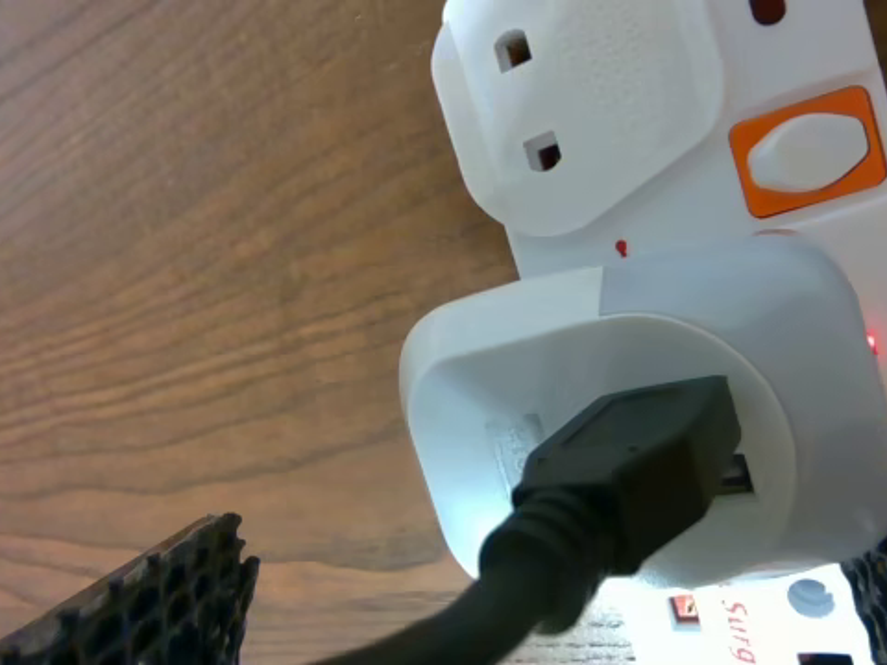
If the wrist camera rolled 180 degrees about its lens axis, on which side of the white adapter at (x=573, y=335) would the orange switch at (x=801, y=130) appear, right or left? Left.
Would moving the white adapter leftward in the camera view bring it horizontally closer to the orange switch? No.
